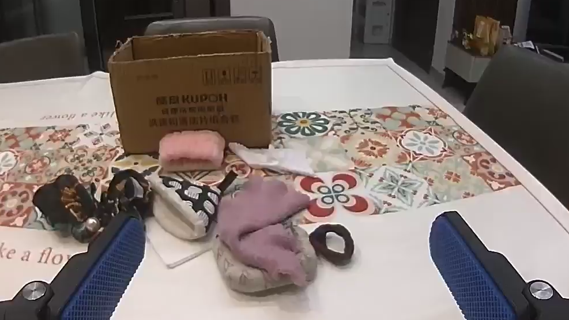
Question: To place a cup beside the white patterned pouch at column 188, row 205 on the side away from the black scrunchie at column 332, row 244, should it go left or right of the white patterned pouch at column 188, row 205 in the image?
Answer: left

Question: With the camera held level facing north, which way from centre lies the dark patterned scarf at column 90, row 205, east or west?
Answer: west

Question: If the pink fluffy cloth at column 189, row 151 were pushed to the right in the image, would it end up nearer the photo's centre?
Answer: yes

